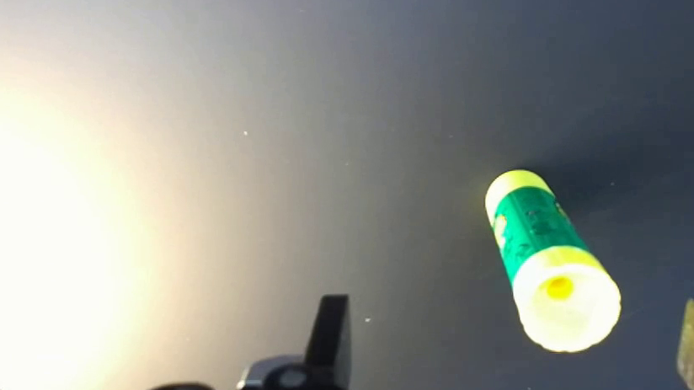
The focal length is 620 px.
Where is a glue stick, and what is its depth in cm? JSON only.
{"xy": [567, 297], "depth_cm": 19.7}
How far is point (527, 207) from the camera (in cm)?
24.4
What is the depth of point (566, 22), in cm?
27.0
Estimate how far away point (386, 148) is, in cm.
29.3
